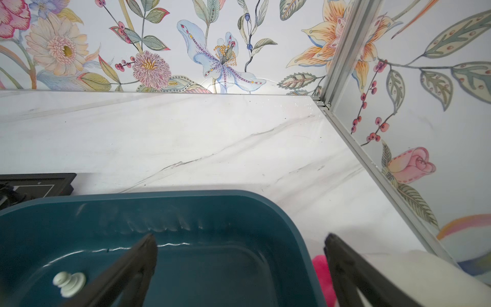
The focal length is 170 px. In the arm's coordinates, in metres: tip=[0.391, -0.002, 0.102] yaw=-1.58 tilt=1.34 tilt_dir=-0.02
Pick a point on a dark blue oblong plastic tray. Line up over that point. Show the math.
Dark blue oblong plastic tray: pixel (234, 258)
Spot straight below the gripper: (231, 289)
Error right in the image: about 0.002 m
Error up in the image: about 0.023 m
Image right, in the arm's axes = (cos(yaw), sin(yaw)) = (cos(-1.58), sin(-1.58)) = (-0.009, -1.000)
Image up, in the arm's axes = (-sin(yaw), cos(yaw)) = (1.000, -0.009)
Move = error right * image right + error up * image up = 0.002 * (-0.009, -1.000) + 0.023 * (1.000, -0.009) = (0.023, -0.002) m
Target = tip + move = (0.391, -0.002) + (0.023, -0.002) = (0.414, -0.004) m
Distance to move = sqrt(0.023^2 + (-0.002)^2) = 0.023 m
Lined up before moving (within 0.02 m)? 0.023 >= 0.02, so no
